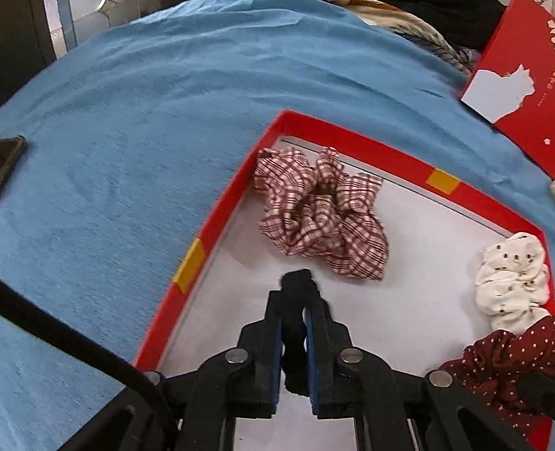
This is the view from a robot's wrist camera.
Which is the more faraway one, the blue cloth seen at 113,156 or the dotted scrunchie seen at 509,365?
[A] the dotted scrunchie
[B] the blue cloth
[B] the blue cloth
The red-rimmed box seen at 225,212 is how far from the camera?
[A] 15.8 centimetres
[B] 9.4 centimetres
[A] 15.8 centimetres
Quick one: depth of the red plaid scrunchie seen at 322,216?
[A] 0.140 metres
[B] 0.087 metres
[A] 0.140 metres
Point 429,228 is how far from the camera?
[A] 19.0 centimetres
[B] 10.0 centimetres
[A] 19.0 centimetres
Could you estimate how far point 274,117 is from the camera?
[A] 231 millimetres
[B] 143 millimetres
[A] 231 millimetres
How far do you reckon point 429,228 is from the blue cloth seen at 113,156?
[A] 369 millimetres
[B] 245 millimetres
[B] 245 millimetres
